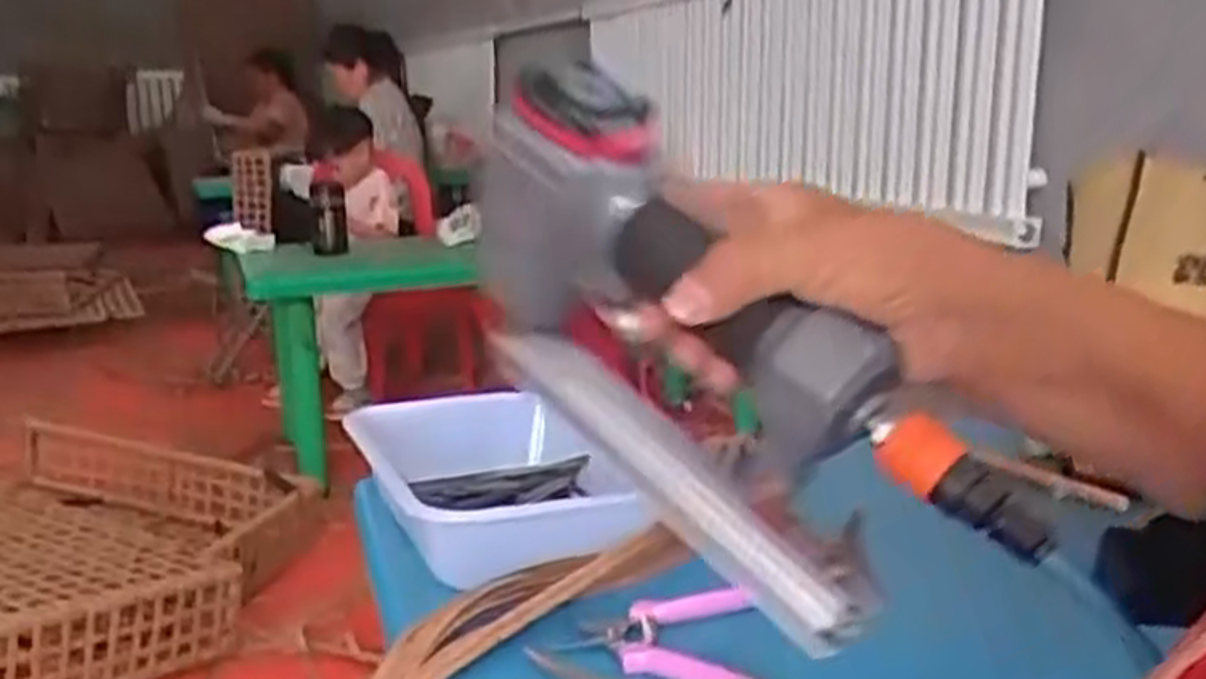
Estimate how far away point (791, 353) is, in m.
0.461
